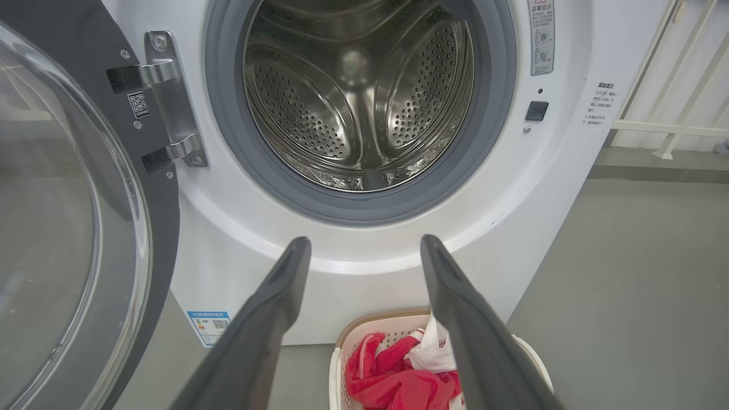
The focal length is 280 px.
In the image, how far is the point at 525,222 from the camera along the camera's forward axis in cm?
40.8

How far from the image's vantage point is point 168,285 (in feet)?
1.027

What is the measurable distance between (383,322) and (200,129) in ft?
1.324

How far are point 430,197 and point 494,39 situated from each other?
200 millimetres

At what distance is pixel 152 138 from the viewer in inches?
10.50

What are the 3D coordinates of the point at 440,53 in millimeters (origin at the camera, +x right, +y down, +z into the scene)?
(160, -352, 582)

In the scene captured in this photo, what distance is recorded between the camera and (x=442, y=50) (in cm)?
57.5

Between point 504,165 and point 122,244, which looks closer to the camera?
point 122,244

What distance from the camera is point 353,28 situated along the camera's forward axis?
565 mm

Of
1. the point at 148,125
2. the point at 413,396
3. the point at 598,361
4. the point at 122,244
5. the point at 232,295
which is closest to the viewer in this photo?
the point at 122,244

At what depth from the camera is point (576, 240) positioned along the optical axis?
0.923 metres

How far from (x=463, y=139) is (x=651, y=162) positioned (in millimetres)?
1657

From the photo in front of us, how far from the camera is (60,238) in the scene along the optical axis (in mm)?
195

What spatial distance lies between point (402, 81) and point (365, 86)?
8.8 centimetres

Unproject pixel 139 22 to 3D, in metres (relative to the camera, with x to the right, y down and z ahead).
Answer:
(-0.223, -0.194, 0.256)

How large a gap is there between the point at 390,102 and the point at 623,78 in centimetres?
45.1

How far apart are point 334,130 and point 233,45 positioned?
44.0 cm

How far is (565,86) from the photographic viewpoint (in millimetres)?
313

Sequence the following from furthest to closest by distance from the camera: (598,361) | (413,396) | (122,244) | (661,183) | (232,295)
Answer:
1. (661,183)
2. (598,361)
3. (232,295)
4. (413,396)
5. (122,244)

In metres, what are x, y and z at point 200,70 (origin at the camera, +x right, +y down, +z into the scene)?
(-0.178, -0.159, 0.288)

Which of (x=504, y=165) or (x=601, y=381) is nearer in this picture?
(x=504, y=165)

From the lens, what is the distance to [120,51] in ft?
0.735

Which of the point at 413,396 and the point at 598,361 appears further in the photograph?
the point at 598,361
